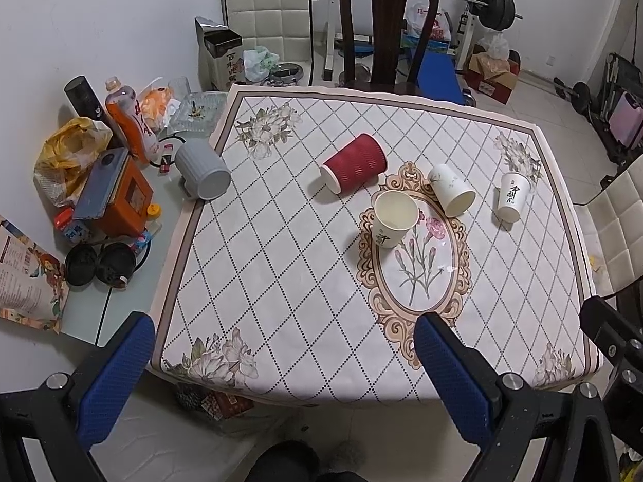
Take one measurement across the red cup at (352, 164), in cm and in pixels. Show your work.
Real size ≈ 7.4 cm
Endpoints: (341, 149), (365, 181)
Size in the image = √((365 − 341)² + (181 − 149)²) = 40 px
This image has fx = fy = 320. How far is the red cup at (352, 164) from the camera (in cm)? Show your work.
Distance from the camera = focal length × real size / size in the image = 320 × 7.4 / 40 = 59.2 cm
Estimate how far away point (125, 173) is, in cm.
52.4
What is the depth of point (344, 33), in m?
1.14
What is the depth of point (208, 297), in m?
0.51
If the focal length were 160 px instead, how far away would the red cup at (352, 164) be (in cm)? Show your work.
Distance from the camera = focal length × real size / size in the image = 160 × 7.4 / 40 = 29.6 cm
